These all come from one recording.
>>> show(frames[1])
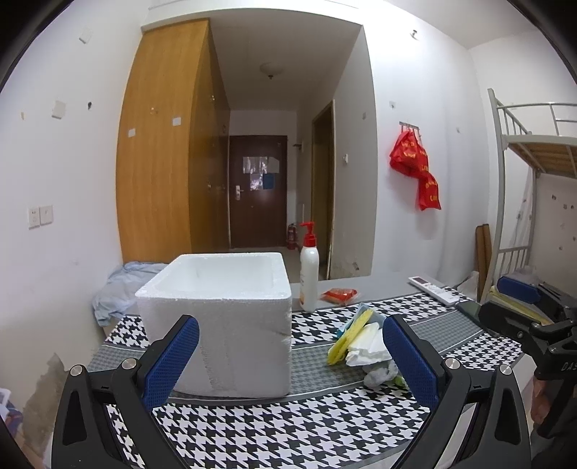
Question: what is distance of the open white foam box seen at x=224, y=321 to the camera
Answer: The open white foam box seen at x=224, y=321 has a depth from the camera of 0.22 m.

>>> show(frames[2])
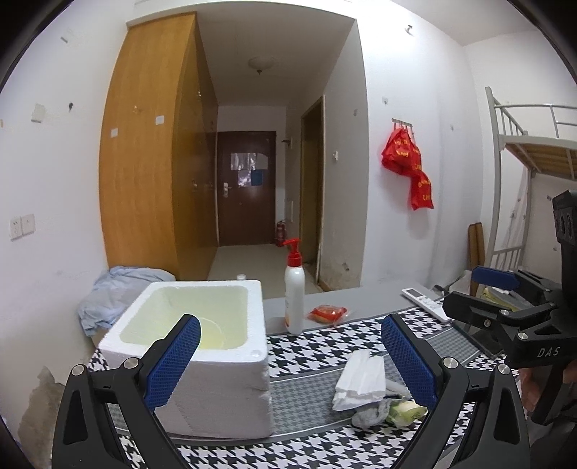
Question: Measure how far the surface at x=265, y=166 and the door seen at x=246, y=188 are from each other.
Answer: The distance separating the surface at x=265, y=166 and the door seen at x=246, y=188 is roughly 0.51 m.

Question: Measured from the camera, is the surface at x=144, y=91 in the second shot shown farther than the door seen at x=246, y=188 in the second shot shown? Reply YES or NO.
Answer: NO

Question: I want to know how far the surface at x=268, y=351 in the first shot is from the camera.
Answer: The surface at x=268, y=351 in the first shot lies at roughly 0.23 m from the camera.

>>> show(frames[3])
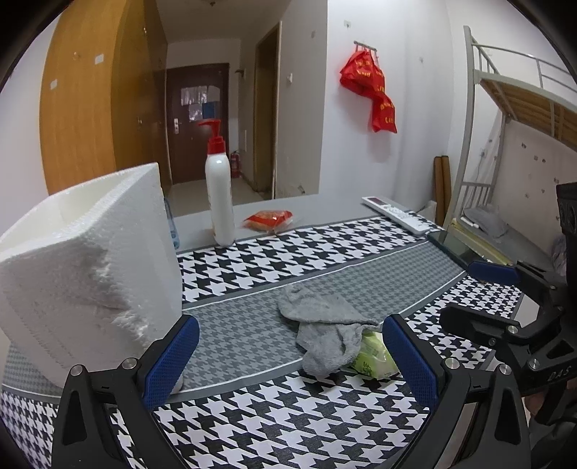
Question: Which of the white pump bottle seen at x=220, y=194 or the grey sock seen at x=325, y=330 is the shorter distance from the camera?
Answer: Out of the white pump bottle seen at x=220, y=194 and the grey sock seen at x=325, y=330, closest to the camera is the grey sock.

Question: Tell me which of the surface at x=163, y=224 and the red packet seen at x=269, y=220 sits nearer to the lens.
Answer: The surface at x=163, y=224 and the red packet seen at x=269, y=220 differ in depth, and the closer of them is the surface at x=163, y=224.

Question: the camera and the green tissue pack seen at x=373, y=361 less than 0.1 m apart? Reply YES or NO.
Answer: NO

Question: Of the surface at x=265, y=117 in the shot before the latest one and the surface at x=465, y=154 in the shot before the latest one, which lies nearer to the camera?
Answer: Of the surface at x=265, y=117 in the shot before the latest one and the surface at x=465, y=154 in the shot before the latest one, the one in front from the camera's view is the surface at x=465, y=154 in the shot before the latest one.

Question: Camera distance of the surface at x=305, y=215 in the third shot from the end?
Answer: The camera sees the surface at x=305, y=215 in the third shot from the end at a depth of 3.32 m.

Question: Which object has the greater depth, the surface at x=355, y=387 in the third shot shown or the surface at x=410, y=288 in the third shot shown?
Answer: Of the surface at x=355, y=387 in the third shot shown and the surface at x=410, y=288 in the third shot shown, the camera is farther from the surface at x=410, y=288 in the third shot shown.

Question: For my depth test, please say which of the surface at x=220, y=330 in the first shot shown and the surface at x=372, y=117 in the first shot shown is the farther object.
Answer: Out of the surface at x=220, y=330 in the first shot shown and the surface at x=372, y=117 in the first shot shown, the one further from the camera is the surface at x=372, y=117 in the first shot shown.

